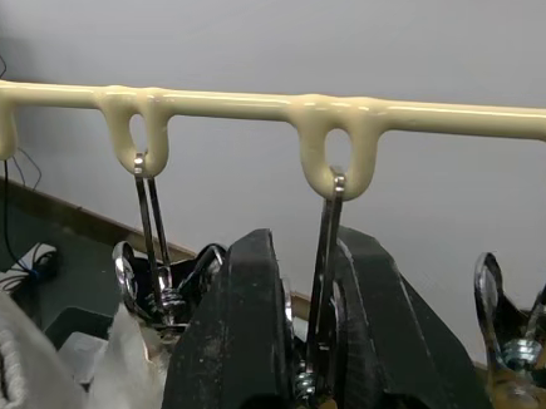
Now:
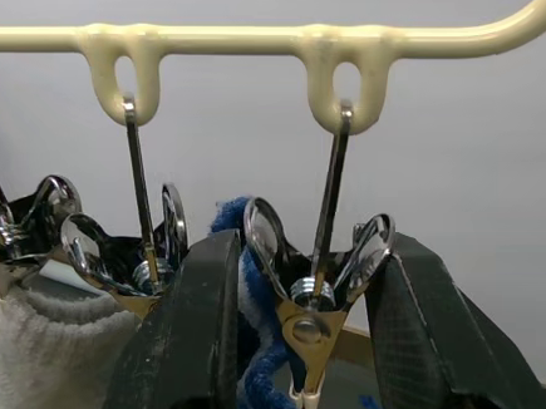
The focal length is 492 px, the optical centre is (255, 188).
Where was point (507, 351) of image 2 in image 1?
on the gripper
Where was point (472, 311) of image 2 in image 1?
on the gripper
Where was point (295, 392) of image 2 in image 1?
moved
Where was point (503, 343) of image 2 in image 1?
on the gripper
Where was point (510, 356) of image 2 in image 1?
on the gripper
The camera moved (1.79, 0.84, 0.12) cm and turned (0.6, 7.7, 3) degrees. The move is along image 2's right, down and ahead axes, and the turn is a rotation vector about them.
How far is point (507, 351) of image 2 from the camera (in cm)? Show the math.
Same point in image 1: it moves with the camera, so can't triangulate
Estimated depth ≈ 6.6 cm
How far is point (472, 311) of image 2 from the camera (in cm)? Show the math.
Same point in image 1: it moves with the camera, so can't triangulate
Estimated depth ≈ 7.2 cm
